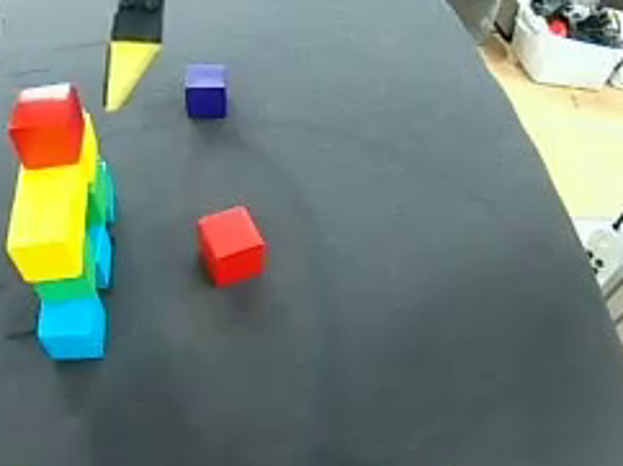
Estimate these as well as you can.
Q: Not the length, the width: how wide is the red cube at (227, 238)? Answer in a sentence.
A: The red cube at (227, 238) measures 3.6 cm across.
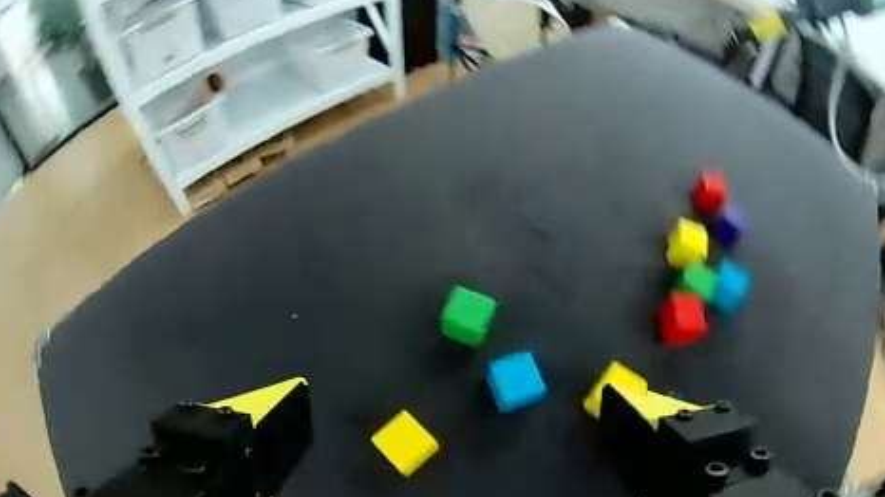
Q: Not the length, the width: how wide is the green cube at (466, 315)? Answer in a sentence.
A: The green cube at (466, 315) measures 3.4 cm across.
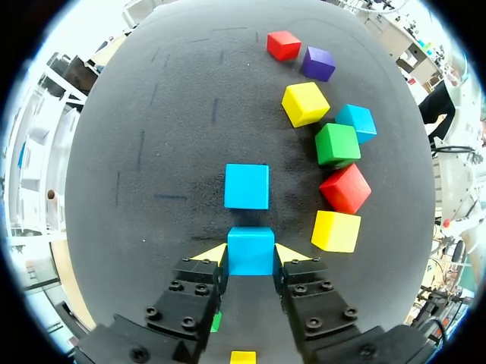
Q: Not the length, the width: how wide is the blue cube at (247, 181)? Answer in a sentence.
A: The blue cube at (247, 181) measures 3.0 cm across.
